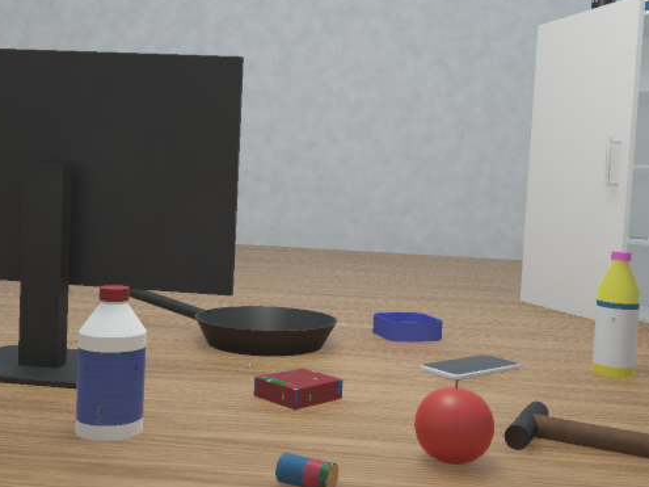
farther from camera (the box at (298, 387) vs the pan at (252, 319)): pan
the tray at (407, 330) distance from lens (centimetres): 133.8
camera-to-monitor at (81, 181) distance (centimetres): 100.7
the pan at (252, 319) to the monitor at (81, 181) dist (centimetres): 46.3
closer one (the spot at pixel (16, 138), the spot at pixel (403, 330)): spot at pixel (16, 138)
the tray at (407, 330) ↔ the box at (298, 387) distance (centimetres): 47.6
